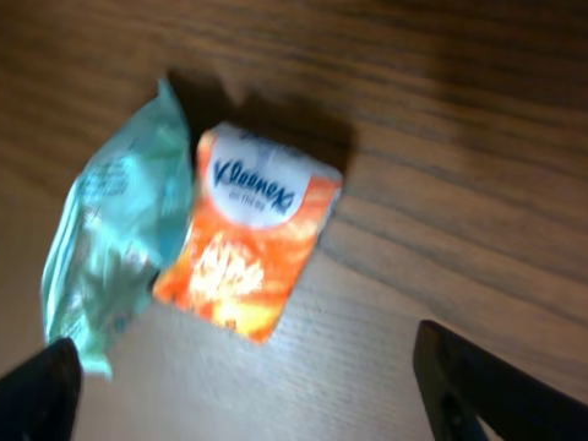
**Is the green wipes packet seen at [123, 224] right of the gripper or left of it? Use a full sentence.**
Relative to the end effector, the green wipes packet seen at [123, 224] falls on the left.

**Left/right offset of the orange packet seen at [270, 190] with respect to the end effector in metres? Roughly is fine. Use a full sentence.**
The lateral shift required before the jaws line up with the orange packet seen at [270, 190] is 0.01 m right.

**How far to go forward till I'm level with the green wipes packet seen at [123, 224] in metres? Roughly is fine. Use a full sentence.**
Moving straight along its axis, the tool tip reaches the level of the green wipes packet seen at [123, 224] after 0.05 m.

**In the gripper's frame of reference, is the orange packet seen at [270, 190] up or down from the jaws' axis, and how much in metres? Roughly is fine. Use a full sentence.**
The gripper's vertical error to the orange packet seen at [270, 190], expressed in its own frame, is 0.02 m up.

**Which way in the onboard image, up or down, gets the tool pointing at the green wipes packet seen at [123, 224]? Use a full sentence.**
To point straight at the green wipes packet seen at [123, 224], the robot's hand shifts in its camera picture up.

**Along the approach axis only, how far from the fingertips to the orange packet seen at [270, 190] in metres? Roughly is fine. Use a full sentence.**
The approach-axis offset between the TCP and the orange packet seen at [270, 190] is 0.06 m.

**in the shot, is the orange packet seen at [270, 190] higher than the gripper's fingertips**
Yes.

